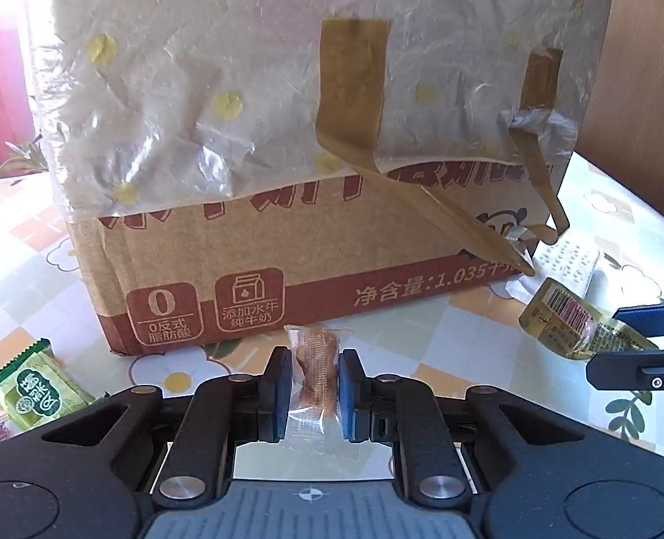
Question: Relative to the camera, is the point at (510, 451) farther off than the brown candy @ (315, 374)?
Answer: no

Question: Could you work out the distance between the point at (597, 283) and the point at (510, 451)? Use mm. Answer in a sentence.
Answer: As the crow flies, the point at (597, 283) to the point at (510, 451) is 306 mm.

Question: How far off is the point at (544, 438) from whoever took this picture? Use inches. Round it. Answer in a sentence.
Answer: The estimated depth of the point at (544, 438) from the camera is 3 in.

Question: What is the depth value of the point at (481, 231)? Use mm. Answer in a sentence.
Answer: From where the picture was taken, the point at (481, 231) is about 177 mm away.

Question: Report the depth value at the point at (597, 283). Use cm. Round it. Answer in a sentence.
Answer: The point at (597, 283) sits 31 cm from the camera.

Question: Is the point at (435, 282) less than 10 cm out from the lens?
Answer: no

